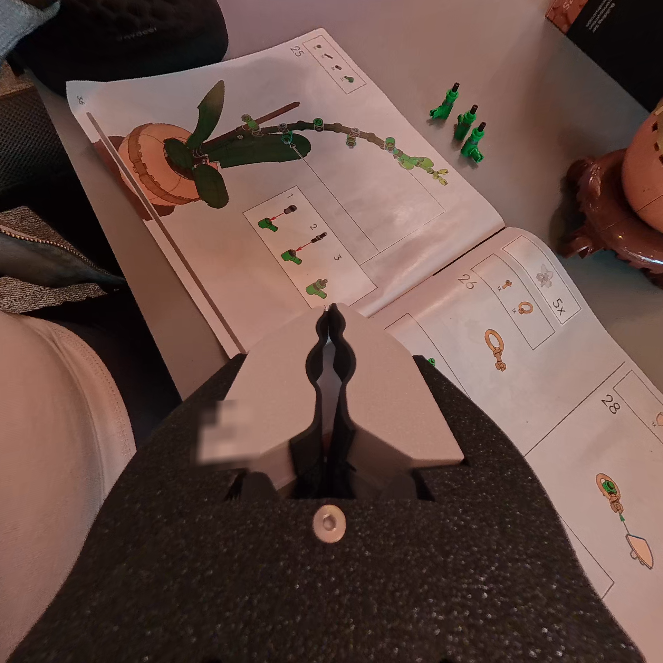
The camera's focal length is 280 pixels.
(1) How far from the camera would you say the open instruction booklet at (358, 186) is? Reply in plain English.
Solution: Relative to the camera, the open instruction booklet at (358, 186) sits at a depth of 17.1 cm.
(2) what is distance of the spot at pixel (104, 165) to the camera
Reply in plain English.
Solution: Relative to the camera, the spot at pixel (104, 165) sits at a depth of 16.3 cm.
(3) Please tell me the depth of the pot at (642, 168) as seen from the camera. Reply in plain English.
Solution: The pot at (642, 168) sits 13.1 cm from the camera.
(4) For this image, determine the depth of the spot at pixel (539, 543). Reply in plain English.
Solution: The camera is separated from the spot at pixel (539, 543) by 5.1 cm.
